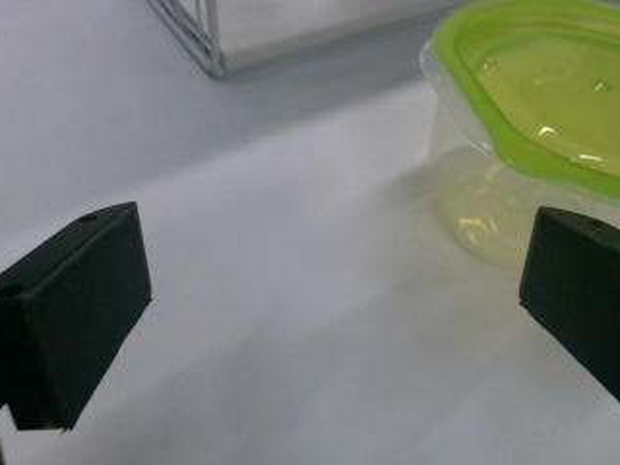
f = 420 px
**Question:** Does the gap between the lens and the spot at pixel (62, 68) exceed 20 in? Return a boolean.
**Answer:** false

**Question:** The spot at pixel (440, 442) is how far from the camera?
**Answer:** 12.3 cm

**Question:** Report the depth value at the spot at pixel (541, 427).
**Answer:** 12.8 cm

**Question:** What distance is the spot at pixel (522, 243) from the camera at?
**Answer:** 16.8 cm

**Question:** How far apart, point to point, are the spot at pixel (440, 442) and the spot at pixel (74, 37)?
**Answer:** 25.2 cm

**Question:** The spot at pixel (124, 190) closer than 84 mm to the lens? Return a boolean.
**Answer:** false

